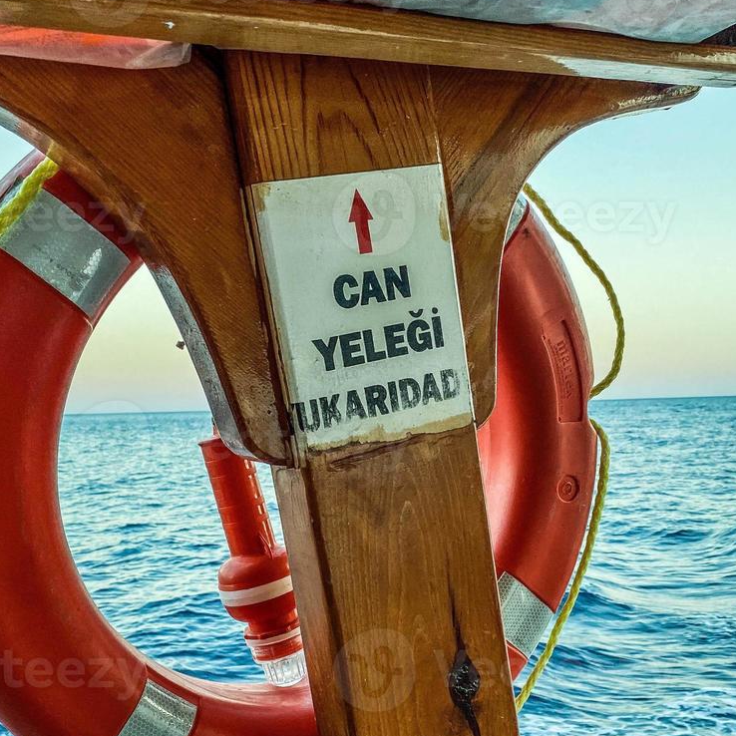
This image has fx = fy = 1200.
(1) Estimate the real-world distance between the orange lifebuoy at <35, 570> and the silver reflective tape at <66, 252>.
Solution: ~33 cm.
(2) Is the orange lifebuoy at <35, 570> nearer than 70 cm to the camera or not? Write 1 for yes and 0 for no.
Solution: 0
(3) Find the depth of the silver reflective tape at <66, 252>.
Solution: ~122 cm.
